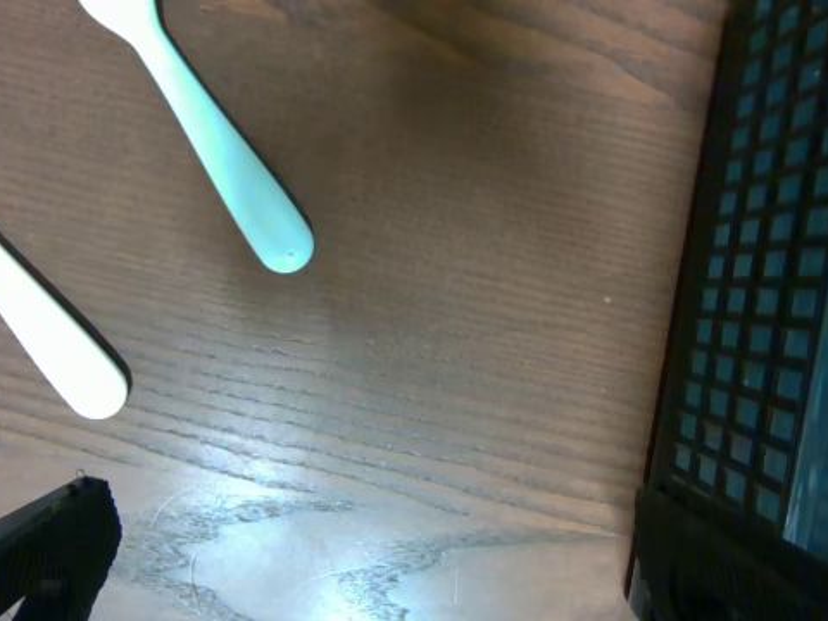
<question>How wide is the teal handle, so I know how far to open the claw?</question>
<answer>0.7 inches</answer>
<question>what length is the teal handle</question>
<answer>4.1 inches</answer>
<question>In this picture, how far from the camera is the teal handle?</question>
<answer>8.4 inches</answer>
